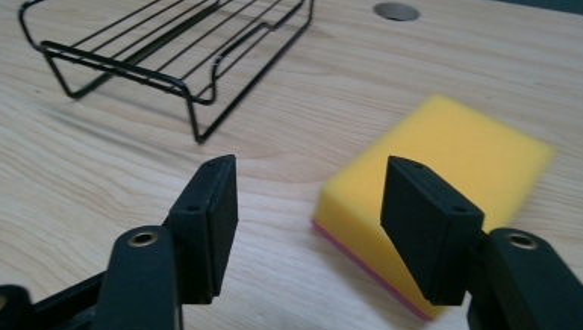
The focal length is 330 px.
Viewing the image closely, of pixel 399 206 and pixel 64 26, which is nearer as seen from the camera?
pixel 399 206

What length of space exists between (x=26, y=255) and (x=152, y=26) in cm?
23.8

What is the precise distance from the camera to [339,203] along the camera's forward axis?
14.4 centimetres

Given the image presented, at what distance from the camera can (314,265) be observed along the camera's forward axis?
0.153 m

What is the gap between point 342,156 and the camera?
0.202 metres

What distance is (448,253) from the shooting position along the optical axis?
0.076 m

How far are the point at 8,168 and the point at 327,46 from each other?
250 mm

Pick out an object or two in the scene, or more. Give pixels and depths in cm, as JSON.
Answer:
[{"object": "sponge", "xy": [473, 156], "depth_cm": 16.2}]

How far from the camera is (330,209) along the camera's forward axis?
148 mm

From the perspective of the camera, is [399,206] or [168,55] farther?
[168,55]

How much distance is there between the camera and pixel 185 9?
0.337m

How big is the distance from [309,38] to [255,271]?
0.751ft

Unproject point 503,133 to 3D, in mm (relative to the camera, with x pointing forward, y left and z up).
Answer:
(175, -111, 16)

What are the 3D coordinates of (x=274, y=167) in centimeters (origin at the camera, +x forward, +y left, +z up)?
(19.4, 1.0, -0.1)

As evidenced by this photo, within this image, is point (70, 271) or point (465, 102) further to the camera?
point (465, 102)

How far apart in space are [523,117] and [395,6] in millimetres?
198

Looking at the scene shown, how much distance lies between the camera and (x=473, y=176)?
153mm

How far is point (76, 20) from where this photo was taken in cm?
31.5
